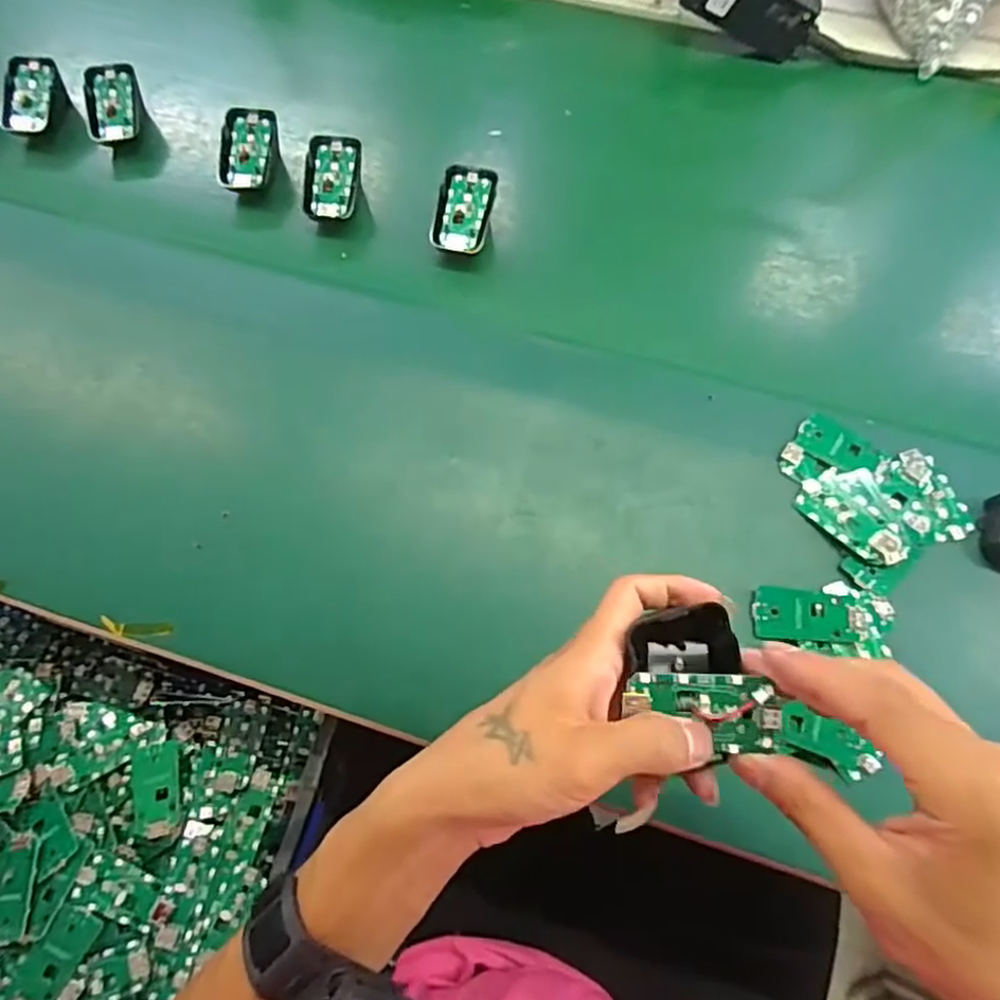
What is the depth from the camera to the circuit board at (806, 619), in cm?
41.6
